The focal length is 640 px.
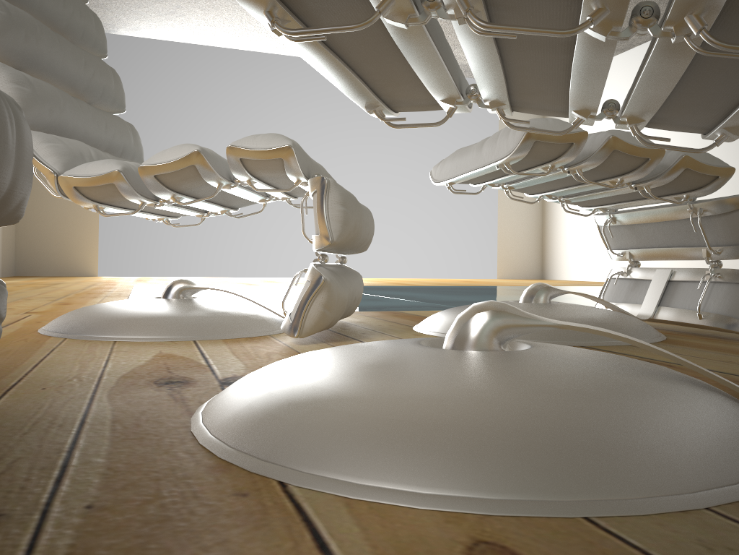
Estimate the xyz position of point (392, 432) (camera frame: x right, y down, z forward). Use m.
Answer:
(0.02, 0.12, 0.43)

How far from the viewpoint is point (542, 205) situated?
321 inches

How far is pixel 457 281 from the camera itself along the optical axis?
6350mm

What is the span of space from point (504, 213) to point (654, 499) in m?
7.75

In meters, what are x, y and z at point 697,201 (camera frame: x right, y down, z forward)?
(0.71, -0.12, 1.39)

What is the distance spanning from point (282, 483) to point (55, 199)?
21.7 feet

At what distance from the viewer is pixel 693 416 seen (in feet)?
1.54

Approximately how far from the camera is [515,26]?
1.51 feet

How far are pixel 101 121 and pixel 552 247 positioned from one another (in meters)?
7.07

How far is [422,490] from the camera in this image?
39 cm

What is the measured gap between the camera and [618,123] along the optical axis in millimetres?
746

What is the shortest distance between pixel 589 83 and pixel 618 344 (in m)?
0.71

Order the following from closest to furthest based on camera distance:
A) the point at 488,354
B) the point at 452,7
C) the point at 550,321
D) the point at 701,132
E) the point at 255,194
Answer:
the point at 452,7 → the point at 488,354 → the point at 550,321 → the point at 701,132 → the point at 255,194

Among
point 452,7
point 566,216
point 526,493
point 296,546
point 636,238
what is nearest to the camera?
point 296,546

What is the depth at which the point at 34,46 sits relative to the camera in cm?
131

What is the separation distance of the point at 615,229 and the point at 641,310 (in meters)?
0.25

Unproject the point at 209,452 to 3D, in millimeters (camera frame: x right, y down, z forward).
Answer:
(-121, 147, 486)

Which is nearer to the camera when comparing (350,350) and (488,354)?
(488,354)

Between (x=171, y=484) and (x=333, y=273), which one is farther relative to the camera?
(x=333, y=273)

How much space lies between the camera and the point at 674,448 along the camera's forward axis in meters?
0.42

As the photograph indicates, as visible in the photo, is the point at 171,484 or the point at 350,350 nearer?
the point at 171,484

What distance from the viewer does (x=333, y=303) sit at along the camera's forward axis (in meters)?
1.16

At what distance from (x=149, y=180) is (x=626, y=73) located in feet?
21.8
